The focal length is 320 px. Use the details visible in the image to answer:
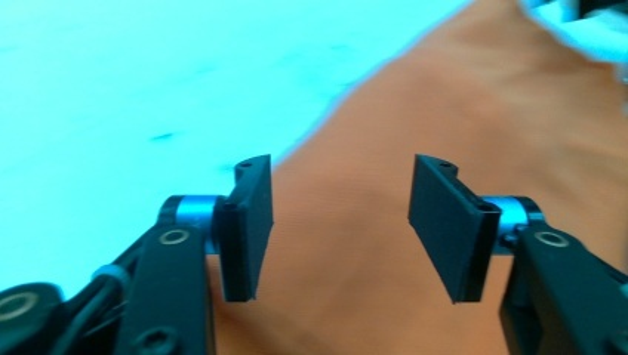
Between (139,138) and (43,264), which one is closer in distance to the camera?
(43,264)

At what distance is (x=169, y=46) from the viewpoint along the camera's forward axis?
0.273 meters

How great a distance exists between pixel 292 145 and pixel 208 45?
0.443 ft

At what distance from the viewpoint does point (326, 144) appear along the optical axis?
0.735 ft

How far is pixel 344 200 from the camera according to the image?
7.83 inches

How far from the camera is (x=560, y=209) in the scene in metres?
0.221

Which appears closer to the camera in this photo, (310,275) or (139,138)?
(310,275)

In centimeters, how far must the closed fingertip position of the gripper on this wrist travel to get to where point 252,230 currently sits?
3.9

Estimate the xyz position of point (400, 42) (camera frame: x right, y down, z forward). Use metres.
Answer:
(0.091, -0.139, 0.331)

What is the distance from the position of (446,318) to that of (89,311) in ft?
0.557

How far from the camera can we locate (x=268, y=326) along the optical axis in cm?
15.6

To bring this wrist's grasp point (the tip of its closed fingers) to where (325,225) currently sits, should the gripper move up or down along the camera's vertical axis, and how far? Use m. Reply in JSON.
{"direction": "down", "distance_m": 0.022}

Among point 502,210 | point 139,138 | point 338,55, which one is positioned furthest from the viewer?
point 338,55

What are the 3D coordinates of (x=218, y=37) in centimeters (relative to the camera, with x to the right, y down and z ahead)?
(-8.6, -12.7, 29.1)

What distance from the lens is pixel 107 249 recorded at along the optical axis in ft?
0.547

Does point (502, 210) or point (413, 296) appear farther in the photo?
point (413, 296)

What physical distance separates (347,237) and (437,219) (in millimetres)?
99

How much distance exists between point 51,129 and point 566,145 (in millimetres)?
379

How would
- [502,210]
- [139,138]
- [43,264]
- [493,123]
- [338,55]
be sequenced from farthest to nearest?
[338,55], [493,123], [139,138], [43,264], [502,210]

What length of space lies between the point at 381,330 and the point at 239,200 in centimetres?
12.6

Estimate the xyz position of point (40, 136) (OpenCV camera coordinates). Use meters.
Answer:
(-0.172, -0.025, 0.202)

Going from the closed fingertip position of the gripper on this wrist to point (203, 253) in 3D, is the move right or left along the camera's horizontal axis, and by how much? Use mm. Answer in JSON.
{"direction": "left", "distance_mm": 33}

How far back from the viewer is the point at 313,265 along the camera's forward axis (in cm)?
17.7

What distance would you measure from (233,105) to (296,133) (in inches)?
2.12

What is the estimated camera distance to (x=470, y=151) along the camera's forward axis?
0.795 ft

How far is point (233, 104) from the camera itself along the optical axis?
242mm

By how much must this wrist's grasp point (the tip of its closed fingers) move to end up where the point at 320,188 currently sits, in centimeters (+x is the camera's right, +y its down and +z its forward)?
(-0.6, 0.1, 8.8)
